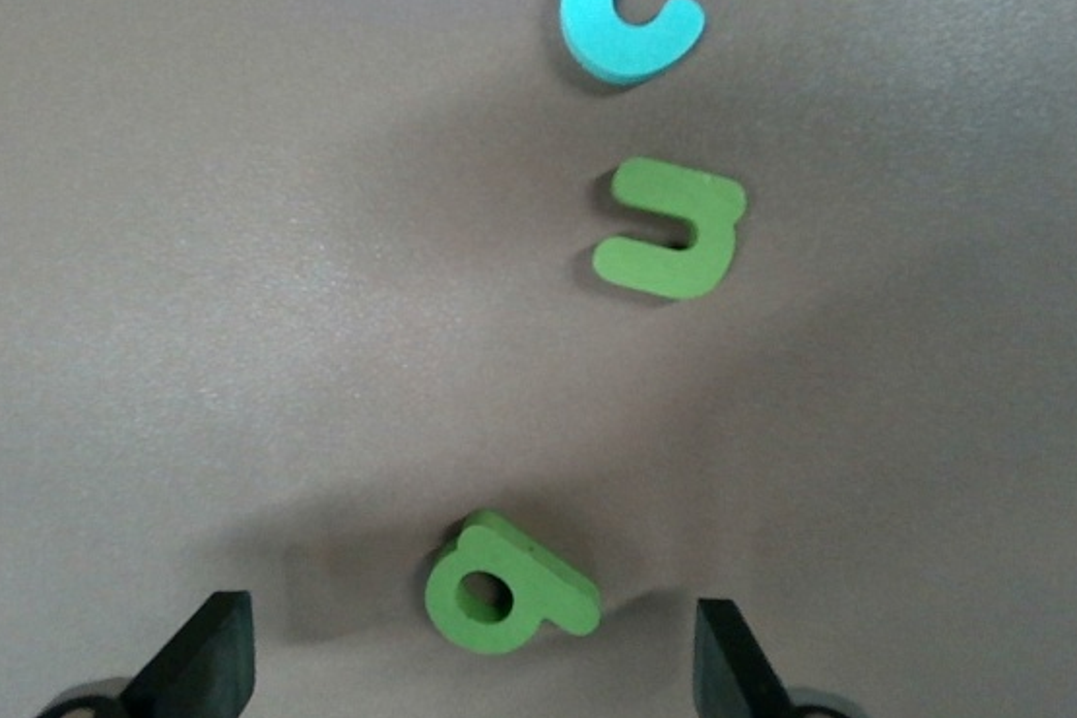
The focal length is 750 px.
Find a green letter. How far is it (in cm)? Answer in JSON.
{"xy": [507, 588], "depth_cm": 15.5}
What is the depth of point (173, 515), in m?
0.157
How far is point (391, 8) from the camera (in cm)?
14.0
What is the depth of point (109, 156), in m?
0.146
